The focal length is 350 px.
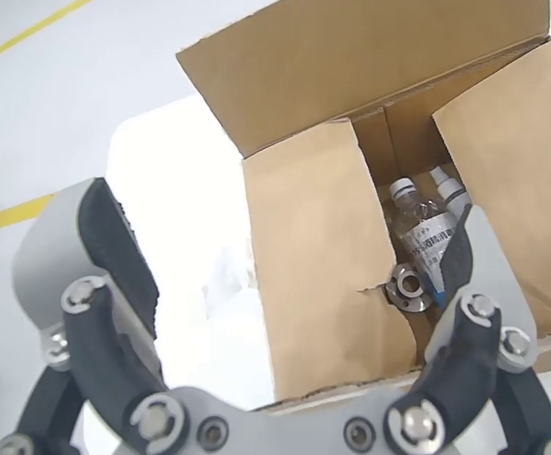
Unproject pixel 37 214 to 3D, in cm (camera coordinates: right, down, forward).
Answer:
(-114.4, -6.2, 167.2)

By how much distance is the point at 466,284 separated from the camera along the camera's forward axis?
9.0cm

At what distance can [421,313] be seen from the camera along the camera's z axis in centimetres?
39.8

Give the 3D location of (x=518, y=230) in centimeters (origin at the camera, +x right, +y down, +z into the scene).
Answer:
(19.9, 0.3, 27.2)

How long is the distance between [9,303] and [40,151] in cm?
77.4

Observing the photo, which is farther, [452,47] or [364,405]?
[452,47]

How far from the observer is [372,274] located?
10.54 inches

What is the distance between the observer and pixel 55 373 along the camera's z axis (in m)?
0.081

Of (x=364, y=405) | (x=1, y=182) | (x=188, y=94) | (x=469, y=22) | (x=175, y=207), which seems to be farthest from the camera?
(x=1, y=182)

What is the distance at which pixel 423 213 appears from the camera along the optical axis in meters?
0.381

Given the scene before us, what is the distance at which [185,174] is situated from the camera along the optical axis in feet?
1.949

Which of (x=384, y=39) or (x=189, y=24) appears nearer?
(x=384, y=39)

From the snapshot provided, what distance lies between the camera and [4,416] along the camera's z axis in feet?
4.671

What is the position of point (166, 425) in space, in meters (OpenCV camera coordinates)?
(-0.019, 0.034, 0.063)

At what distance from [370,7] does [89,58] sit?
2.151m

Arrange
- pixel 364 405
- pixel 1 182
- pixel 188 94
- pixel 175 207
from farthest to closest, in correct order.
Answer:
pixel 1 182, pixel 188 94, pixel 175 207, pixel 364 405

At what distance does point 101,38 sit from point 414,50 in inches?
86.38

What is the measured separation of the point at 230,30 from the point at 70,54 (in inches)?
89.25

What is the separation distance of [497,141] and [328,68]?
6.27 inches

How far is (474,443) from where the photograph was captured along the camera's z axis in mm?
347

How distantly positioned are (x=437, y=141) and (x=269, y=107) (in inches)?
7.52

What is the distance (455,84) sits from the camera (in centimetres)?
28.9

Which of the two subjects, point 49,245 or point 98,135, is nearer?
point 49,245
